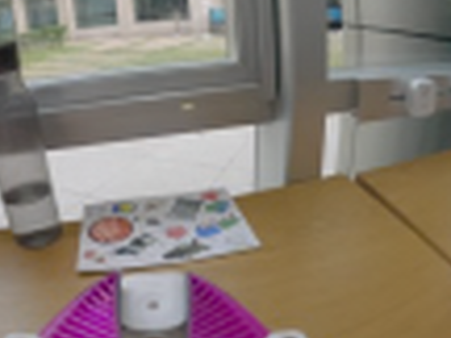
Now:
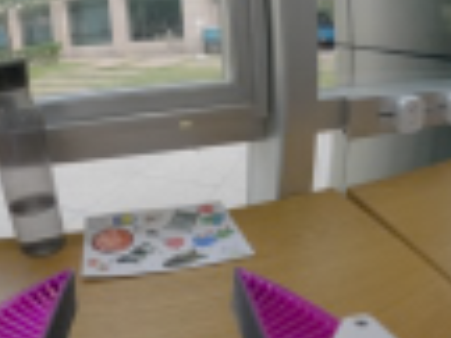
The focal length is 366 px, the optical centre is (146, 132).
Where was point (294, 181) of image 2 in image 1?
[302, 166]
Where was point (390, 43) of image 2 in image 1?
[399, 24]
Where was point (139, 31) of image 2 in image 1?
[145, 12]
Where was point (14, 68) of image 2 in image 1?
[3, 51]
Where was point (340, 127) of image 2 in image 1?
[349, 110]
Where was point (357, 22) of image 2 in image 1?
[365, 3]
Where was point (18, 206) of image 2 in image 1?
[11, 196]
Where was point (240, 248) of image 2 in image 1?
[245, 239]
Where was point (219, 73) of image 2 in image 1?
[223, 53]
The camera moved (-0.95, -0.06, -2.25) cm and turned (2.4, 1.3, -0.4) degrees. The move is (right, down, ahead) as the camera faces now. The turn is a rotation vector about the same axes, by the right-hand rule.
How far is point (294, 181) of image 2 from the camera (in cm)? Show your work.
Match in image 1: (302, 166)
Lens distortion: too large to triangulate
Depth ≈ 54.9 cm
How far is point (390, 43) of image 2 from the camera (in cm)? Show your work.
Match in image 1: (399, 24)
Lens distortion: too large to triangulate
Depth ≈ 118.7 cm
